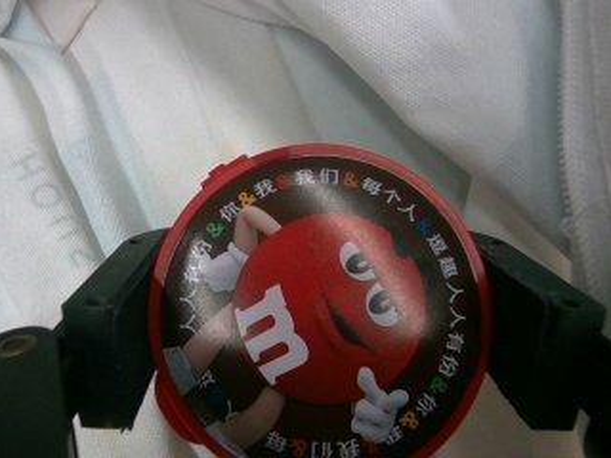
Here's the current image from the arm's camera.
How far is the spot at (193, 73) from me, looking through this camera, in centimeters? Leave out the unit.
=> 16.1
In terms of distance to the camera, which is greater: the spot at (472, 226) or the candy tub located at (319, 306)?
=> spot at (472, 226)
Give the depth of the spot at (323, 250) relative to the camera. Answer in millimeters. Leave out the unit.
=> 77
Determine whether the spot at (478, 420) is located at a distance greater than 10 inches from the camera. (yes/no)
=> no
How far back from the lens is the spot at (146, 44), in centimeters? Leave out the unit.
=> 16.1
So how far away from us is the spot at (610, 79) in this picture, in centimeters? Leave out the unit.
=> 8.3
